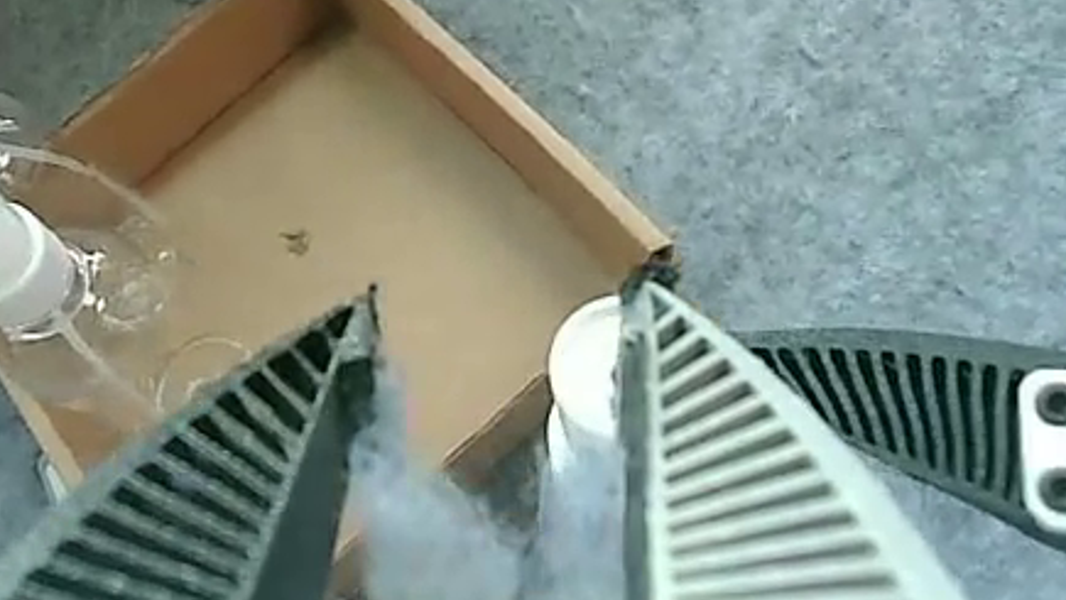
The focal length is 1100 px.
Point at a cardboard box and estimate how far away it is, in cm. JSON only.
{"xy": [322, 148], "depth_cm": 35.5}
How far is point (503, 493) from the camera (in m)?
0.30
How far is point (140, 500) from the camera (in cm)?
9.8
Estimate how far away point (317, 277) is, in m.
0.34
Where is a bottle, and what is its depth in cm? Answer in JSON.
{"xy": [67, 304], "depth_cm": 23.4}
